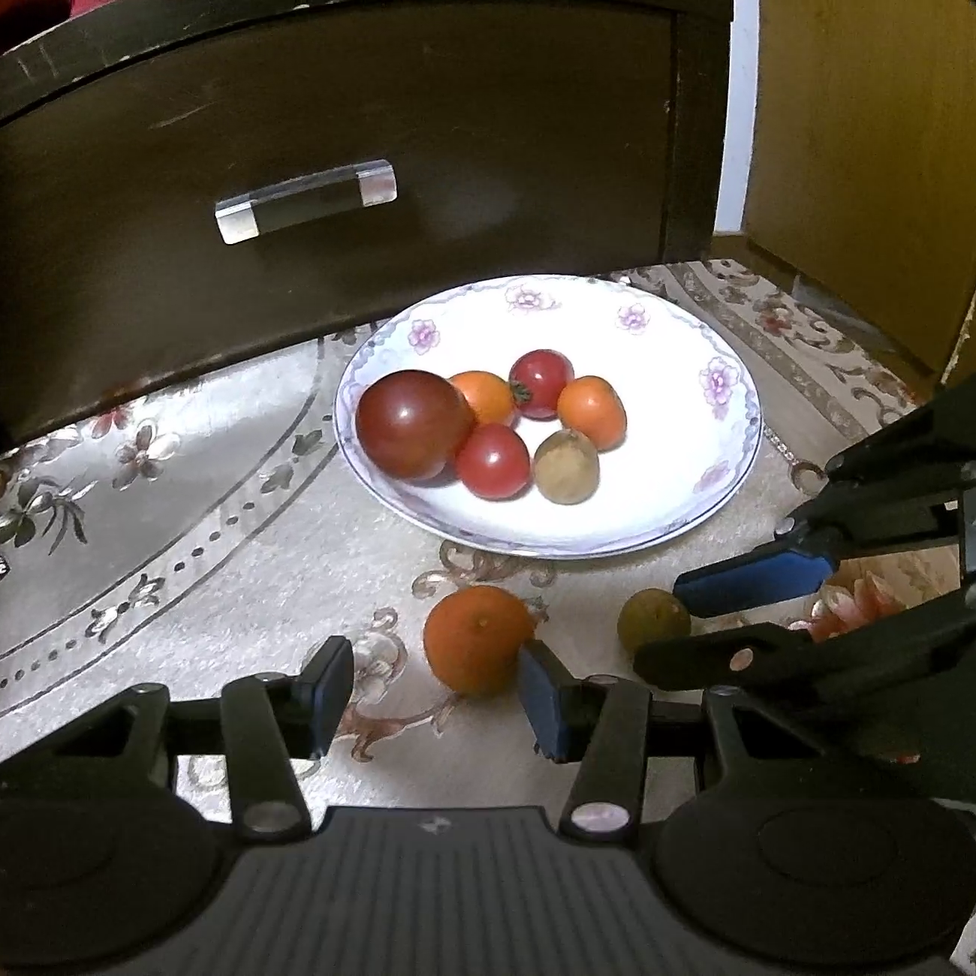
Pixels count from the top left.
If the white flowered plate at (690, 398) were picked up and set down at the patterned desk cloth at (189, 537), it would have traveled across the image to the left.
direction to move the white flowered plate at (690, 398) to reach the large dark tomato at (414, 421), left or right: left
